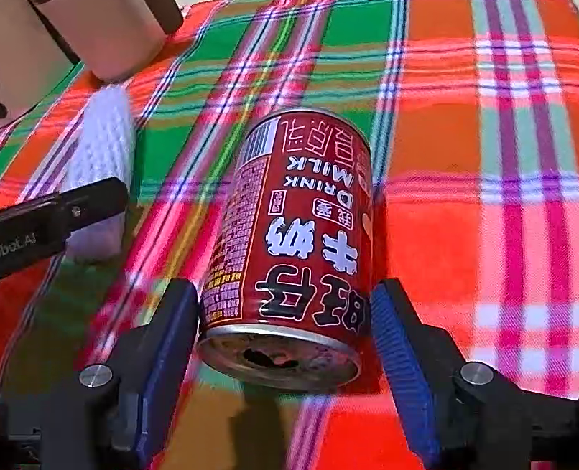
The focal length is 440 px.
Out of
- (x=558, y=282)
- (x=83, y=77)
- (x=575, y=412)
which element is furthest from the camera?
(x=83, y=77)

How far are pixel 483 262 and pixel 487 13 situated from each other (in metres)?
0.171

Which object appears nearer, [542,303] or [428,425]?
[428,425]

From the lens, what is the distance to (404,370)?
0.087m

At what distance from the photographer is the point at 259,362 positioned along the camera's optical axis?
121mm

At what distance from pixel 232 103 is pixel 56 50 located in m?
0.258

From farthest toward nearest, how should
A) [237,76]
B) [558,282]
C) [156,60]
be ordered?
[156,60], [237,76], [558,282]

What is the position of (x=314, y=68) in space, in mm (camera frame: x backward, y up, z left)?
(-244, 96, -15)

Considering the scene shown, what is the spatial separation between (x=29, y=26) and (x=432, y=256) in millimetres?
407

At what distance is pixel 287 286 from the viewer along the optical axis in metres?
0.109

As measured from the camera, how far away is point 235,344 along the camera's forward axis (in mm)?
112

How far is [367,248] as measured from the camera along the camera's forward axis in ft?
0.425

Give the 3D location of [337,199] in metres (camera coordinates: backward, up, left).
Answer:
(-0.130, 0.010, -0.014)

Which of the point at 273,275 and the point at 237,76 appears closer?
the point at 273,275

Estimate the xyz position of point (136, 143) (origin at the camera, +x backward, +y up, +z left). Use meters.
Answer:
(-0.260, 0.056, 0.095)

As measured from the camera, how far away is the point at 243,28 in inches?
11.76

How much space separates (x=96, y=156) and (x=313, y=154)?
13.5 centimetres

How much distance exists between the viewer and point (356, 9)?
0.266 metres

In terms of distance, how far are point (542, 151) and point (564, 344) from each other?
0.084m

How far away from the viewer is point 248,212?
0.128 metres

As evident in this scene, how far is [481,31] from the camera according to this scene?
0.715 ft

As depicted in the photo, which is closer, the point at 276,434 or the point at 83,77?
the point at 276,434

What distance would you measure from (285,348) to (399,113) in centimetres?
13.6
